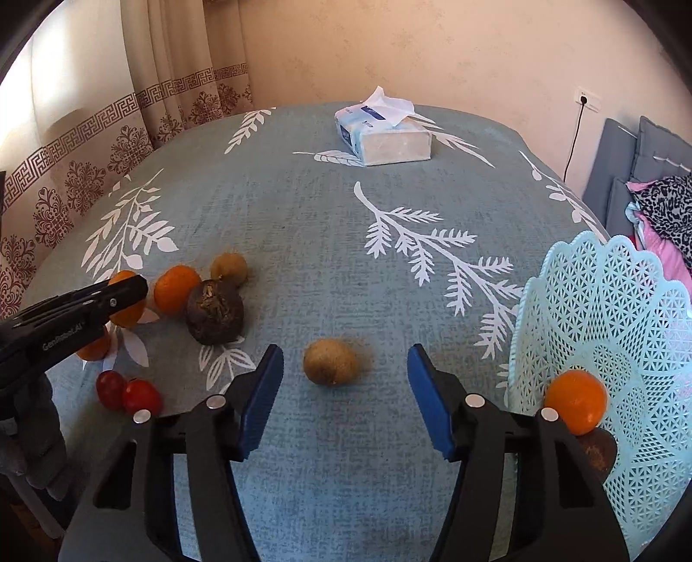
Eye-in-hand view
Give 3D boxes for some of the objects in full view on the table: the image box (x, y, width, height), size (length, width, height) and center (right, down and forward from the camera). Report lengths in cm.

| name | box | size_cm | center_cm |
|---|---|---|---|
| brown potato | [303, 338, 57, 47] | [2.7, 2.2, 2.1] | [-0.7, 4.4, 13.3] |

